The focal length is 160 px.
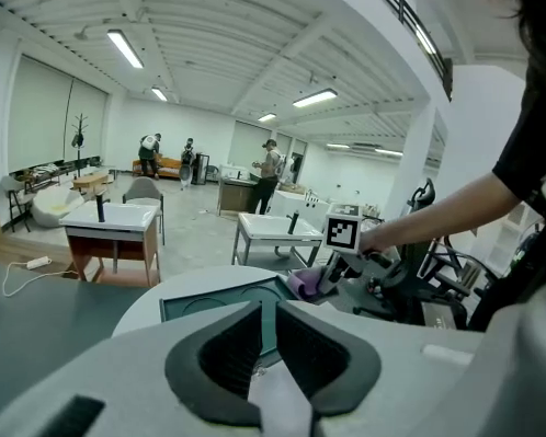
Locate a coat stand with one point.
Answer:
(78, 137)

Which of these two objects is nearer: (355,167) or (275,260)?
(275,260)

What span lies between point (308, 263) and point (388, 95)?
2.94 m

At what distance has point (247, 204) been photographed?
3380 millimetres

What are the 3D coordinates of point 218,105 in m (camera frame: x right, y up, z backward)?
(-1.665, 3.499, -4.415)

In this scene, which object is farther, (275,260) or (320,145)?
(320,145)

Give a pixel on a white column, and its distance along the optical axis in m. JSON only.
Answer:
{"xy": [416, 163], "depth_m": 1.584}

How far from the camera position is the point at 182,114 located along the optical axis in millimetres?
4279

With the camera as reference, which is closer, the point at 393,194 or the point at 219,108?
the point at 393,194

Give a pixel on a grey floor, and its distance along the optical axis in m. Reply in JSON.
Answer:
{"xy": [195, 240], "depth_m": 2.225}

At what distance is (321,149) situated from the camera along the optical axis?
458.6 cm

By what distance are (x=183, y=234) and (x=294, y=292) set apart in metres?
2.37

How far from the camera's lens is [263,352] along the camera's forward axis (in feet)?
0.65

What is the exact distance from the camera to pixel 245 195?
3.29 m

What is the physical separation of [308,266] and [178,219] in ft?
7.59

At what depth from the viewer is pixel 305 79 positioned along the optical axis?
2421mm

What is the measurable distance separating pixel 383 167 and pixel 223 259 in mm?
4789

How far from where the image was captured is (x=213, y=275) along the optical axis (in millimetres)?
415

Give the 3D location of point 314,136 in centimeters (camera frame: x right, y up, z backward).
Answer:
(128.4, 257.3, -479.9)

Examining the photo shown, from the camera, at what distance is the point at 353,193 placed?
4.62 meters
